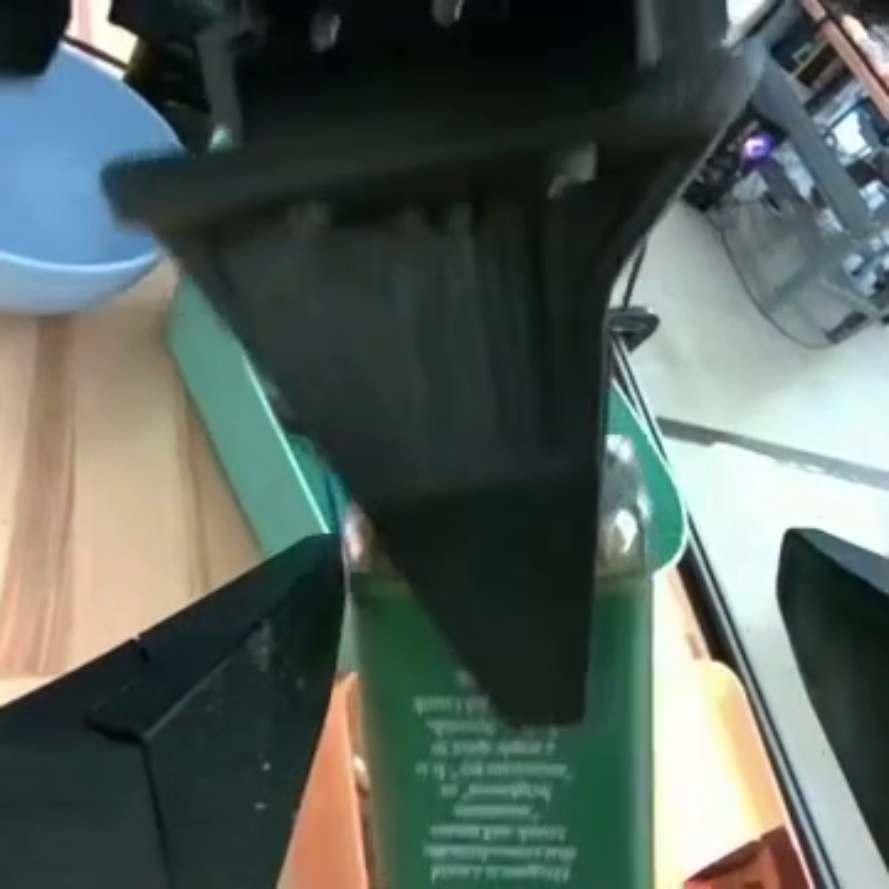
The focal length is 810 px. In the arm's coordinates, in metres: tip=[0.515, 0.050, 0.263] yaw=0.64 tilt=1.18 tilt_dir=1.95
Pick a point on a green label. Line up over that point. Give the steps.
Green label: pixel (485, 739)
Where the gripper would land: (582, 574)
Error right in the image ≈ -0.001 m
Error up in the image ≈ -0.015 m
Image right, in the arm's axes = (cos(yaw), sin(yaw)) = (cos(0.64), sin(0.64)) = (0.802, 0.597)
Image up, in the arm's axes = (-sin(yaw), cos(yaw)) = (-0.597, 0.802)
Move = error right × image right + error up × image up = -0.001 × (0.802, 0.597) + (-0.015) × (-0.597, 0.802) = (0.008, -0.013) m
Target = tip + move = (0.515, 0.050) + (0.008, -0.013) = (0.523, 0.037) m
Distance to move = √(0.008² + (-0.013)²) = 0.015 m
Lined up to begin with (within 0.02 m)? 0.015 < 0.02, so yes
